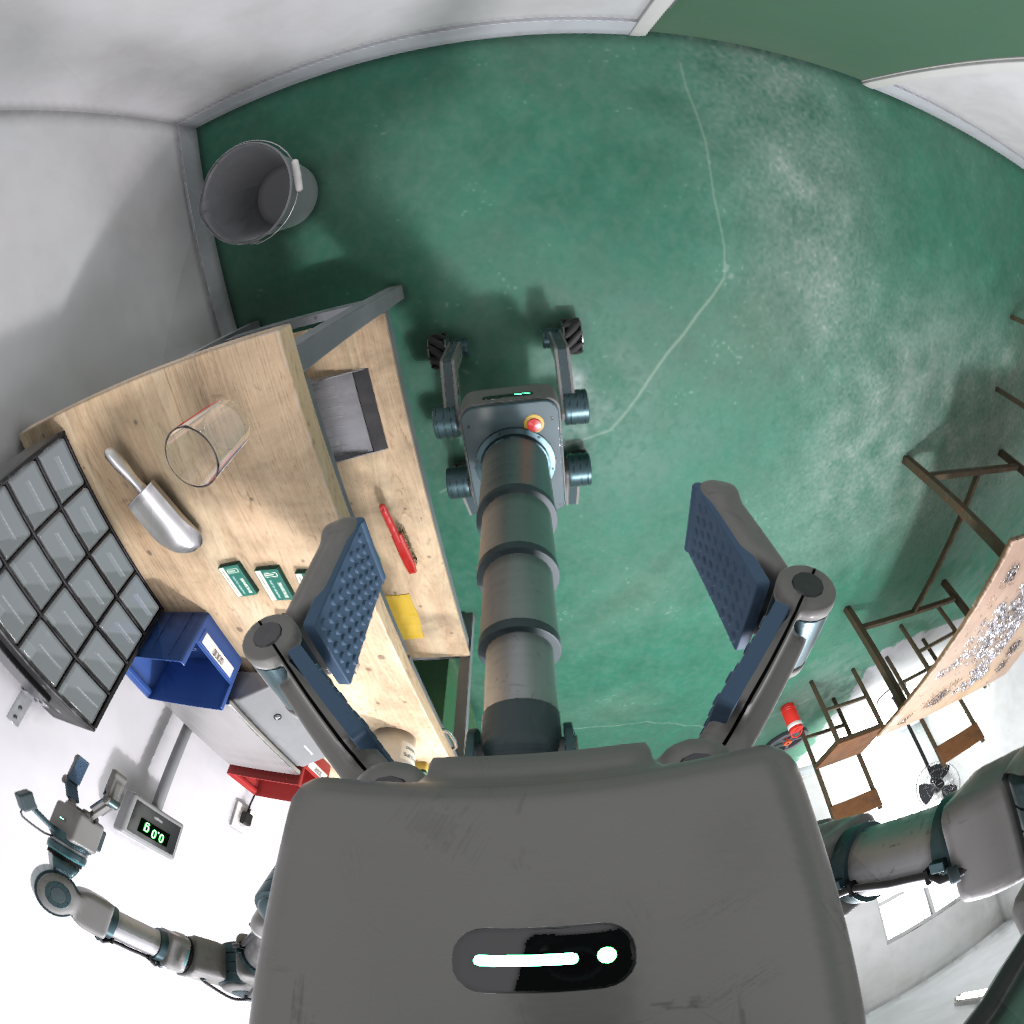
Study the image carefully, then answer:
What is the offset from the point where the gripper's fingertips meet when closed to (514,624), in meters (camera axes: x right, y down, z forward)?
(-0.002, 0.147, 0.474)

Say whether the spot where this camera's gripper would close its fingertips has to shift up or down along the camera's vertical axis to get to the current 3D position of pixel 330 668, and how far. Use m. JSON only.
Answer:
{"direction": "down", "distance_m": 0.034}

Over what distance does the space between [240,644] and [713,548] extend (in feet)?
2.969

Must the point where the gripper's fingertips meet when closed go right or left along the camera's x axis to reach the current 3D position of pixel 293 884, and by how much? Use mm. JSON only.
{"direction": "left", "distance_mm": 32}

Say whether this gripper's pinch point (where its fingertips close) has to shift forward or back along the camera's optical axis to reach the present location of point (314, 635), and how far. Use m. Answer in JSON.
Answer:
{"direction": "back", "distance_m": 0.038}

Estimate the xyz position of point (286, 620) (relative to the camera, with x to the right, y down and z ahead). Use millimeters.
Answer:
(-53, 25, 96)

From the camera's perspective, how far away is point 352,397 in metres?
1.160

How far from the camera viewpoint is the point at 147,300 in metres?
0.833

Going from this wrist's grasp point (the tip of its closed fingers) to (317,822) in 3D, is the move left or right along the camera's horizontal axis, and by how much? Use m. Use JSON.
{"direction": "left", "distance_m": 0.031}

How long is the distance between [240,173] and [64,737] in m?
1.423

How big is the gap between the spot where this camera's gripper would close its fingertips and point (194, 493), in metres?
0.640

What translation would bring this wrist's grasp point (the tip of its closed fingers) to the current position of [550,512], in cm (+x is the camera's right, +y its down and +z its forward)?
(7.0, -0.5, 76.5)

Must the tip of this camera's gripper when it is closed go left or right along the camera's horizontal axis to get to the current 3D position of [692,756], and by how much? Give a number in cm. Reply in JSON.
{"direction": "right", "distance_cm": 2.2}

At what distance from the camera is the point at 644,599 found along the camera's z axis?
6.416 feet

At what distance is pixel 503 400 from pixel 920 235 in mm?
1720

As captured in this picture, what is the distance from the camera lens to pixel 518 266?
1.194 metres

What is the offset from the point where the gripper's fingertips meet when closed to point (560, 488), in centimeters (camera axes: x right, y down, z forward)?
(11.7, -6.5, 102.1)

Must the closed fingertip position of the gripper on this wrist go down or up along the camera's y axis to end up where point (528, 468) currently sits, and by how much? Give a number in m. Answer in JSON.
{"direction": "up", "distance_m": 0.095}

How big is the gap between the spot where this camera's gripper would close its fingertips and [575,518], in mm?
1582

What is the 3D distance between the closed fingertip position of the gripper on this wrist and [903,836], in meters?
0.335
